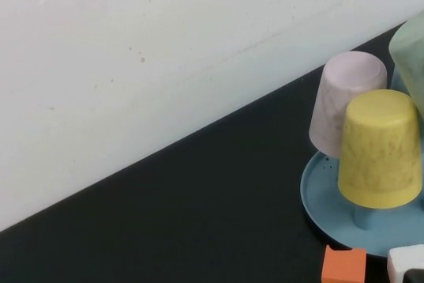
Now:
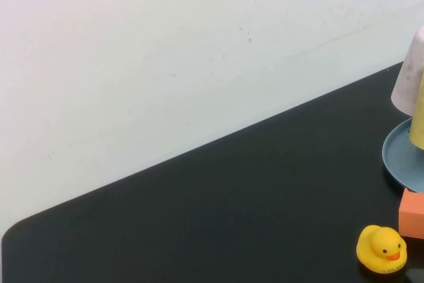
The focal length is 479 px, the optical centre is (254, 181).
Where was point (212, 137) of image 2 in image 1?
[108, 174]
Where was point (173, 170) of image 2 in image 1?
[62, 221]
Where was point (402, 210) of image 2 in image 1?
[325, 276]
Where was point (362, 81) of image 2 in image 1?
[276, 95]
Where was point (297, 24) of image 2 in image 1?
[198, 40]
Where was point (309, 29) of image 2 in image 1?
[213, 44]
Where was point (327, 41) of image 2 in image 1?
[234, 55]
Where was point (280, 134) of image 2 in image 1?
[188, 167]
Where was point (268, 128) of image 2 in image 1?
[175, 158]
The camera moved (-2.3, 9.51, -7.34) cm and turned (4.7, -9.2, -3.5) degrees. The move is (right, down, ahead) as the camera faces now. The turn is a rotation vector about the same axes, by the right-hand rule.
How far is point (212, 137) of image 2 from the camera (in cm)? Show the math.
Same point in image 1: (108, 174)
Lens distortion: small
Corrected for the turn = (108, 174) rotated by (-4.7, 9.2, 3.5) degrees = (188, 207)
Parallax in y = 207 - 137 = 70 px
Pixels from centre = 207 - 181 = 26 px
Depth = (focal length · move down - pixels from centre · move ahead) / parallax = (479 · 9.51 - 26 · (-7.34)) / 70 = (4555.29 - (-190.84)) / 70 = 4746.13 / 70 = 67.8 cm
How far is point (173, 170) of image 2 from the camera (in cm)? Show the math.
Same point in image 1: (62, 221)
Lens distortion: small
Corrected for the turn = (62, 221) rotated by (-4.7, 9.2, 3.5) degrees = (142, 249)
Parallax in y = 249 - 170 = 79 px
Pixels from centre = 249 - 181 = 68 px
Depth = (focal length · move down - pixels from centre · move ahead) / parallax = (479 · 9.51 - 68 · (-7.34)) / 79 = (4555.29 - (-499.12)) / 79 = 5054.41 / 79 = 64.0 cm
